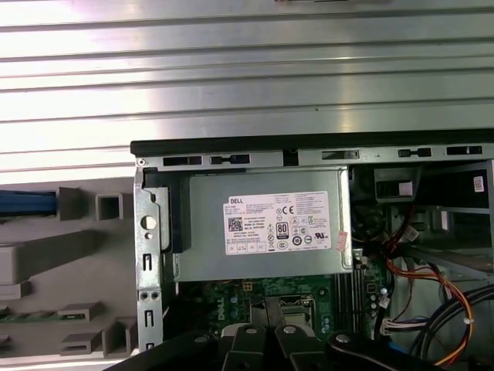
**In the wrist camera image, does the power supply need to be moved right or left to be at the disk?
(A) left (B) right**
A

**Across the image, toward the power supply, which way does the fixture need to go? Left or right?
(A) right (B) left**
A

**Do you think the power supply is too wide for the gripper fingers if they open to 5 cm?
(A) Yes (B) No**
A

